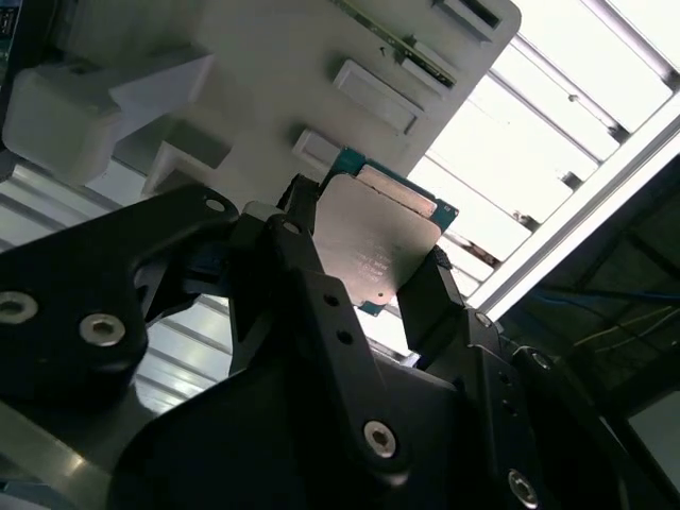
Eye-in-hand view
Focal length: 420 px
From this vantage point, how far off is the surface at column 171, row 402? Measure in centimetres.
It's 41.0 cm away.
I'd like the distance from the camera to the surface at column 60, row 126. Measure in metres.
Maybe 0.131 m.
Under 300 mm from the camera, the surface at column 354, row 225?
yep
